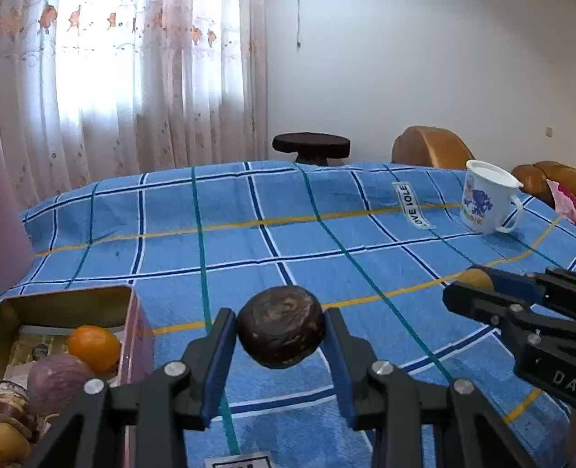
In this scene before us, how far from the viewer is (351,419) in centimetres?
6.5

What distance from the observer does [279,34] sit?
204.8 cm

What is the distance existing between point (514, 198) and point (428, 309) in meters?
0.266

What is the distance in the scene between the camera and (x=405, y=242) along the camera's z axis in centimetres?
32.9

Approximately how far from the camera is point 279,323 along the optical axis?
10.9 cm

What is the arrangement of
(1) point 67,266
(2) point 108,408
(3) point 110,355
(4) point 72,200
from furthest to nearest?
(4) point 72,200, (1) point 67,266, (3) point 110,355, (2) point 108,408

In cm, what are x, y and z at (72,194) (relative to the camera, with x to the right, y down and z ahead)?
(-32.6, -6.4, 32.7)

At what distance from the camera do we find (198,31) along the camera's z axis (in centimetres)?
128.8

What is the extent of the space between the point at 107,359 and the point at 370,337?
193 mm

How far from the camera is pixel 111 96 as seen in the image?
904 millimetres

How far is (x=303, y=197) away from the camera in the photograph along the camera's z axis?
377 millimetres

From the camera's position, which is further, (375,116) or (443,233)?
(375,116)

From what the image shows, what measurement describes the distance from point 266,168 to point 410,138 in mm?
1418

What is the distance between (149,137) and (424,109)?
2161 mm

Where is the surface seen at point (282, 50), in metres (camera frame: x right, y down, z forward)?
(-0.039, -1.664, 2.120)

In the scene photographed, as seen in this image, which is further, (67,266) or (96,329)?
(67,266)

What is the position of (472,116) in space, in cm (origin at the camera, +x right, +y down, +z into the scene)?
(167.3, -107.5, 194.7)

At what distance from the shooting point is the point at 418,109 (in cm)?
207.9

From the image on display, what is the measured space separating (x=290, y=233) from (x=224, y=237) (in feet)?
0.260

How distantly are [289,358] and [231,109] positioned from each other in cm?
207.5

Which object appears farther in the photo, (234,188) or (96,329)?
(234,188)

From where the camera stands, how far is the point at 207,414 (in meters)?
0.065

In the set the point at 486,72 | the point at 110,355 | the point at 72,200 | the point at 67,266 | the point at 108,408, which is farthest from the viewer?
the point at 486,72
